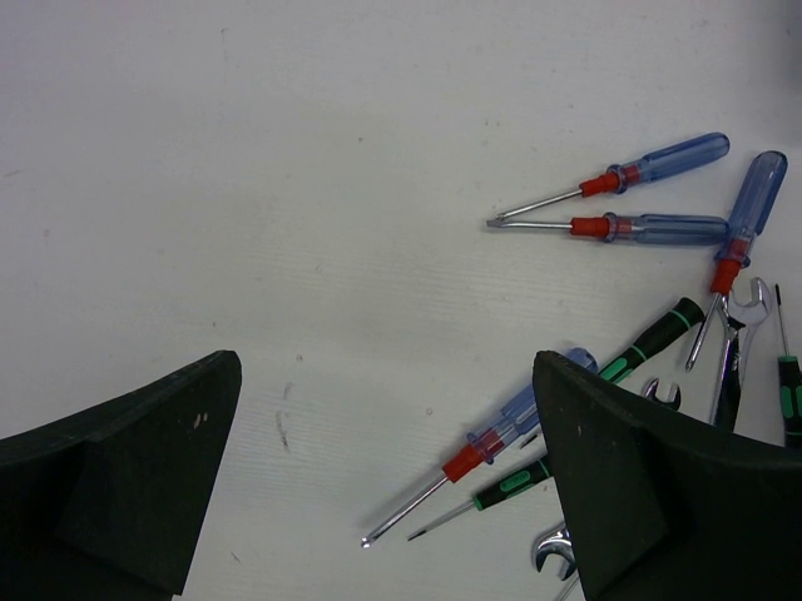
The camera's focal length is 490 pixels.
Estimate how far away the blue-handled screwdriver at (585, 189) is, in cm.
32.1
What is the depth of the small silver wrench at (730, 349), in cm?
33.3
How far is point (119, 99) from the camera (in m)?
0.335
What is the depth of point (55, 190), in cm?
33.0
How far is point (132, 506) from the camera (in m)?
0.091
